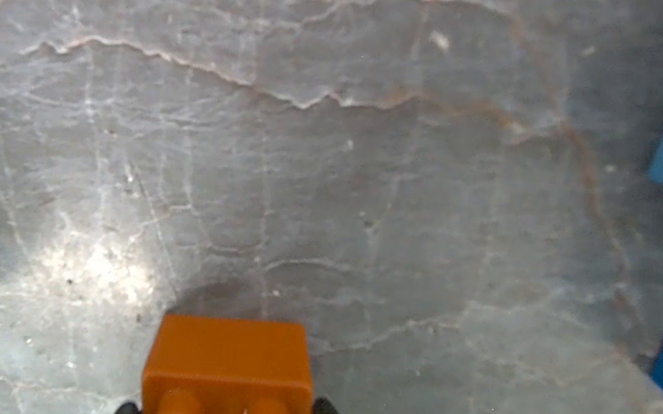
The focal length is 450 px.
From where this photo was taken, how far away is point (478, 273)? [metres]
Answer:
About 0.104 m from the camera.
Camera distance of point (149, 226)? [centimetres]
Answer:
That's 9.2 cm.
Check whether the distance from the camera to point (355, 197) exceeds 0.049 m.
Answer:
Yes.
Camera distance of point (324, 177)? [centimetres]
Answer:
9.4 cm, roughly.
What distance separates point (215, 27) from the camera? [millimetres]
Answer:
81 mm from the camera.
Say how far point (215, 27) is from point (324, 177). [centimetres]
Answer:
Around 3.5 cm.
